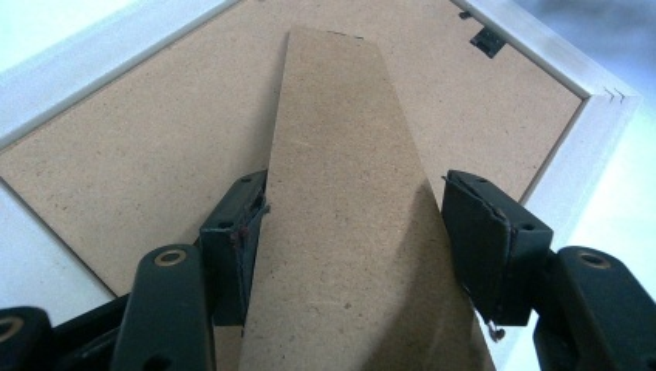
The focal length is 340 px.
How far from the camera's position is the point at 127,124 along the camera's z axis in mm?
151

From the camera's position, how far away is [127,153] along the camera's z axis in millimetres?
145

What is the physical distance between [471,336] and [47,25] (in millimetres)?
228

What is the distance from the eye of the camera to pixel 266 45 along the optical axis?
0.18 m

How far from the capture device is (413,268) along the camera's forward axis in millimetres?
81

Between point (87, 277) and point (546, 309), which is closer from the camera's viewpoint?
point (546, 309)

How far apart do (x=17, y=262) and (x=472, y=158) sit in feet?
0.64

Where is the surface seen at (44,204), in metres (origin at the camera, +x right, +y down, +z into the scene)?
(-0.113, 0.008, 0.133)

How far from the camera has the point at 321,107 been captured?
0.12 metres

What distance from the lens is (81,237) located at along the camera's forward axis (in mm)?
129

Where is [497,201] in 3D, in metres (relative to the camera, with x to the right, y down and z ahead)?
(0.041, 0.004, 0.080)

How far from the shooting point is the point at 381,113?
0.434 feet

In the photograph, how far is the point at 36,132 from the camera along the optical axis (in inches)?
5.71

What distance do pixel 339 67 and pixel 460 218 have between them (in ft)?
0.31

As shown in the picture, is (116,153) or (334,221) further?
(116,153)

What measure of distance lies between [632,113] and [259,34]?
21.0 cm

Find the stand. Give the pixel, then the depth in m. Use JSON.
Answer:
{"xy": [348, 192], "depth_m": 0.094}

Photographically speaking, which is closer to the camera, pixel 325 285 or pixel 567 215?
pixel 325 285
